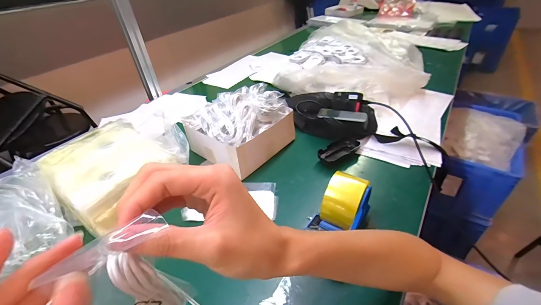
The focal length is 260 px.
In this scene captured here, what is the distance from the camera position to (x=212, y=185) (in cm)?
18.0

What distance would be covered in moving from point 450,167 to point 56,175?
1253 mm

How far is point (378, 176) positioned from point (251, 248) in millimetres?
476

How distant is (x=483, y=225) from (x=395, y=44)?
87.4cm

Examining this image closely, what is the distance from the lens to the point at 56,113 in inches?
53.64

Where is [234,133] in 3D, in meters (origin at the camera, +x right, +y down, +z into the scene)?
(-0.080, -0.042, 0.569)

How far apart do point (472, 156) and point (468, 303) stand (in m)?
0.99

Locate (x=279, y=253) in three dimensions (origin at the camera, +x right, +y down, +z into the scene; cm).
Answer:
(0.7, 7.8, 20.1)

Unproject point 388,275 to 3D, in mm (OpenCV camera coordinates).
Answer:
(135, 141, 294)

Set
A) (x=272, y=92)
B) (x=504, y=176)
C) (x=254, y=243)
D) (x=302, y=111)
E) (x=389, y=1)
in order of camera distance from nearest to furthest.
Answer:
(x=254, y=243), (x=272, y=92), (x=302, y=111), (x=504, y=176), (x=389, y=1)

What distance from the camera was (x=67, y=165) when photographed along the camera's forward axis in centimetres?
49.9

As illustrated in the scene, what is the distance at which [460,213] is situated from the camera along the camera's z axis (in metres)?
1.13

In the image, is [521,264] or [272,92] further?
[521,264]

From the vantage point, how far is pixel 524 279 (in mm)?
1221

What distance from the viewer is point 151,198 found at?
0.17 metres

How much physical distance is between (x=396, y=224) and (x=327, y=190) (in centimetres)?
15.5

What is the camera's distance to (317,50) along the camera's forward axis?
1.03m

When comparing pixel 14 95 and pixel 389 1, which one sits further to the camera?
pixel 389 1

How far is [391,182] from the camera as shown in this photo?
0.56 meters

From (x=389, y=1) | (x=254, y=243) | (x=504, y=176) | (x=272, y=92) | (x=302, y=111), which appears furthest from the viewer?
(x=389, y=1)

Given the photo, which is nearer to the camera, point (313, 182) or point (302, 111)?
point (313, 182)

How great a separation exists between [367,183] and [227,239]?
0.33 metres

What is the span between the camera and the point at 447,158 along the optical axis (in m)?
1.02
